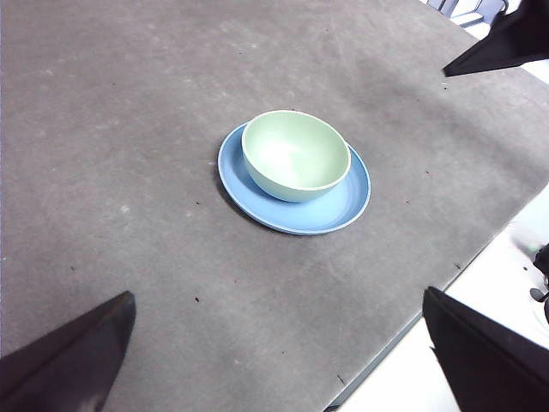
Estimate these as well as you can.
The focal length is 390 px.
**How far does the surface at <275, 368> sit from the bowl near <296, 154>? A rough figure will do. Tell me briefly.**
It comes to 28 centimeters.

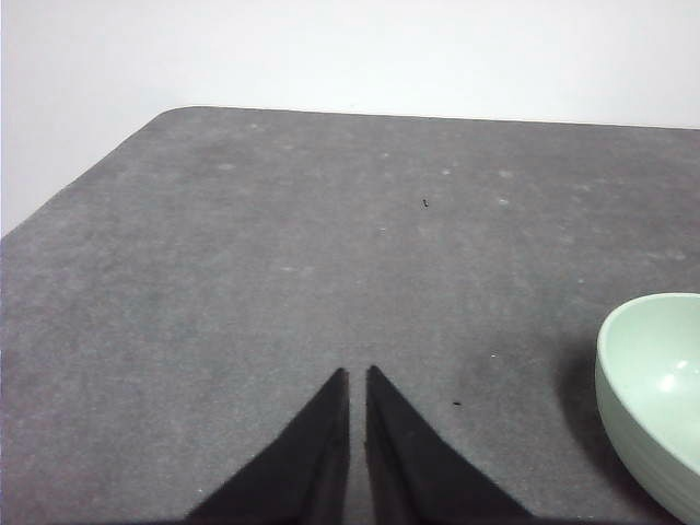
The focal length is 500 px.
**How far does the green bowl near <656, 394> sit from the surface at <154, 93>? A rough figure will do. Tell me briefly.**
It comes to 68 centimeters.

